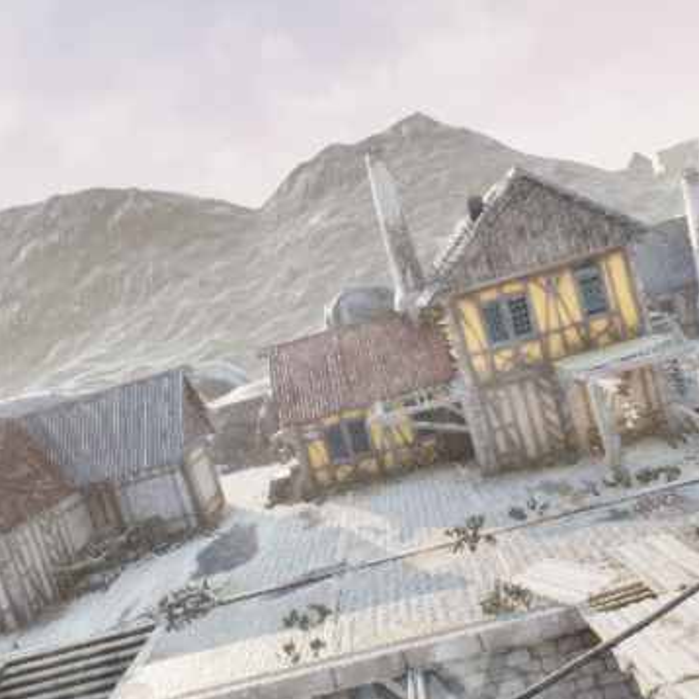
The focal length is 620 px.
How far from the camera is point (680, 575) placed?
437 inches

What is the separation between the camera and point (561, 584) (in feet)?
39.3

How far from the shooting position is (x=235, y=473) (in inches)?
1252

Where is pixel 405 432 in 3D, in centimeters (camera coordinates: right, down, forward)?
(207, 310, 2308)

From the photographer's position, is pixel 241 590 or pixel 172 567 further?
pixel 172 567

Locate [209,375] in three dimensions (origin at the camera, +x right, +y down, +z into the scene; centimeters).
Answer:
(-1039, 201, 4637)

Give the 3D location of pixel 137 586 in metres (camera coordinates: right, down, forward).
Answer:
(-6.63, 7.44, 19.21)

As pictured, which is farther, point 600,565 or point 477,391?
point 477,391

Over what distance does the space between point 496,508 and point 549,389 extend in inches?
180

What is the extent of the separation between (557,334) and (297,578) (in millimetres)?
10668

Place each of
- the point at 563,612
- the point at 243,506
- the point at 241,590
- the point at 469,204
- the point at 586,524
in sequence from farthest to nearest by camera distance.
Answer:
the point at 243,506
the point at 469,204
the point at 241,590
the point at 586,524
the point at 563,612

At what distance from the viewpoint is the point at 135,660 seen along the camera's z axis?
14.3 meters

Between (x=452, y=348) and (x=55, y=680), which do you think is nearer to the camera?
(x=55, y=680)

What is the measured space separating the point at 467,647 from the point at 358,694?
7.62 ft

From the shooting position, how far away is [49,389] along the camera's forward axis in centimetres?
6758

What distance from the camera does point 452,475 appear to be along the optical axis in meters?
21.3

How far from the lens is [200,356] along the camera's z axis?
72318 millimetres

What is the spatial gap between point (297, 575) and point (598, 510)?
7.88 metres

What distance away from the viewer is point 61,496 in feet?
70.8

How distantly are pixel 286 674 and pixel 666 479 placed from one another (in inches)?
413

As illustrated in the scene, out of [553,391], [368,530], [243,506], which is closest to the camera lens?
[368,530]

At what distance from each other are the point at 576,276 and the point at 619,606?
35.4 ft

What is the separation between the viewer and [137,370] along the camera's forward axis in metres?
73.9
